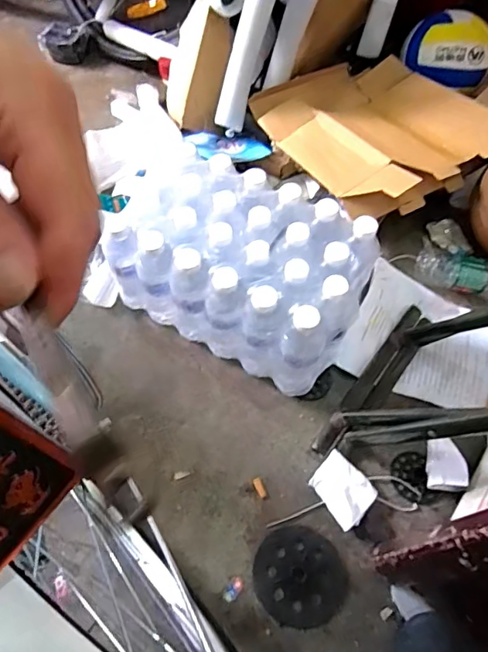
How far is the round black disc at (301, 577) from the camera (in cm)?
67.4
